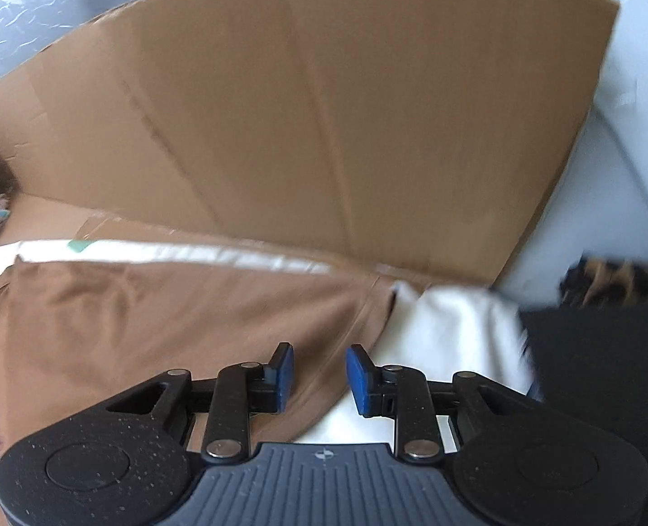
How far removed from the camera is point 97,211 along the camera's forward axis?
33.4 centimetres

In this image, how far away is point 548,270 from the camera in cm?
17.4

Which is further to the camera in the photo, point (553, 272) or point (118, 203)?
point (118, 203)

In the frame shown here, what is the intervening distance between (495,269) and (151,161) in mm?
256

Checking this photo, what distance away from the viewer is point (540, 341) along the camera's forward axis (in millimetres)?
118

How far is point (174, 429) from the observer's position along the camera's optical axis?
0.064 m

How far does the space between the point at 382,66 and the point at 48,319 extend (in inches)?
12.95

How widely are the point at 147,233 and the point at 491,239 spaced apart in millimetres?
288

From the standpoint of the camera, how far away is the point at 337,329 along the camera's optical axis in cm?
19.3

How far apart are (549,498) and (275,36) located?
159 millimetres

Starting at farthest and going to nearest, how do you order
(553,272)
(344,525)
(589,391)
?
(553,272), (589,391), (344,525)

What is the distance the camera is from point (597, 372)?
9.3 centimetres

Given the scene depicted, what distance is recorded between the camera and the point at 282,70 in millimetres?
126

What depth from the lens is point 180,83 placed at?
14.7 cm

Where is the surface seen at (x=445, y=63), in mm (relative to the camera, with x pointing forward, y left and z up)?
(101, -44, 73)

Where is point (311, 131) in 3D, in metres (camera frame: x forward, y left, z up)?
(0.154, 0.006, 0.064)

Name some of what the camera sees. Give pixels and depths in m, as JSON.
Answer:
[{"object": "cardboard panel", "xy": [330, 122], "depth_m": 0.146}, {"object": "brown T-shirt", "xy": [149, 318], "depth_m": 0.223}, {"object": "white sheet", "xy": [456, 327], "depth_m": 0.186}]

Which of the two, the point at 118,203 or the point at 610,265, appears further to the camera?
the point at 118,203
